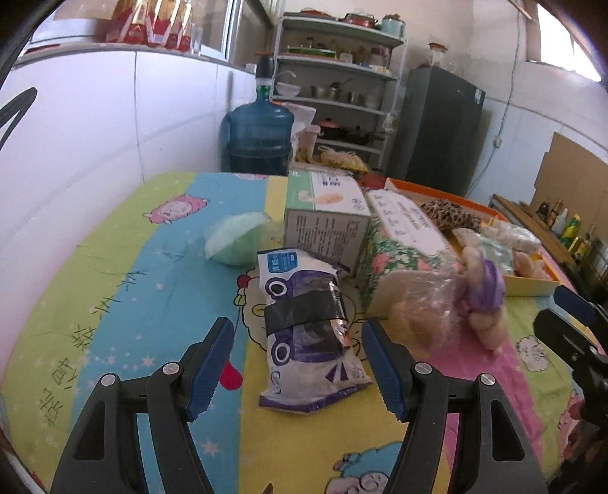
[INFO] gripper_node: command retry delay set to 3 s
How far off is the table at pixel [114, 285] from whoever took this picture? No need to be exact.
roughly 17 cm
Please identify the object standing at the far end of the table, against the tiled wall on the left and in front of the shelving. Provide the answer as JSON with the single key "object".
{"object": "large water bottle"}
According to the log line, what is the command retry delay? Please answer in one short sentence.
The command retry delay is 3 s.
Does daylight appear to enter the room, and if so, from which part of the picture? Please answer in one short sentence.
Yes, bright daylight enters through a window at the upper right.
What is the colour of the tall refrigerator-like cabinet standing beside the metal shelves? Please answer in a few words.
Dark grey
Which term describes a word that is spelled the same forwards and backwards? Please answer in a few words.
A palindrome
